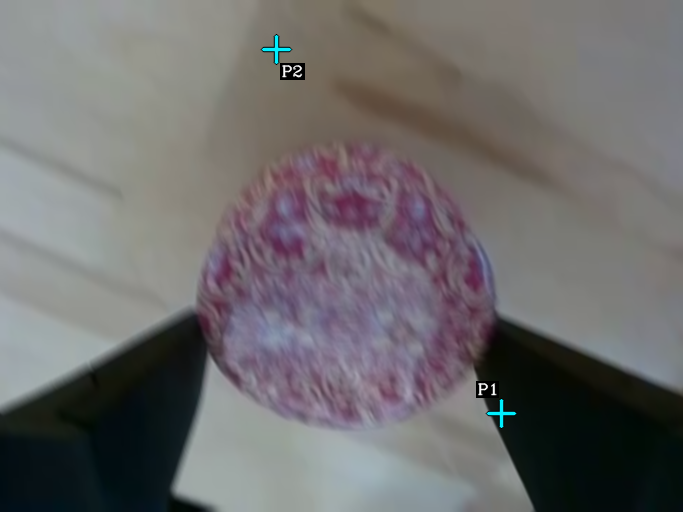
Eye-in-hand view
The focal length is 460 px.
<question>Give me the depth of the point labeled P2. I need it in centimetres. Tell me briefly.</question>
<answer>Around 10.4 cm.</answer>
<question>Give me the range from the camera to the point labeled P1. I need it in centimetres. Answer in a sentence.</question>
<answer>That's 9.7 cm.</answer>
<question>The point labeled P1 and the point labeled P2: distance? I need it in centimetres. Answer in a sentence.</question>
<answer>I get 9.3 cm.</answer>
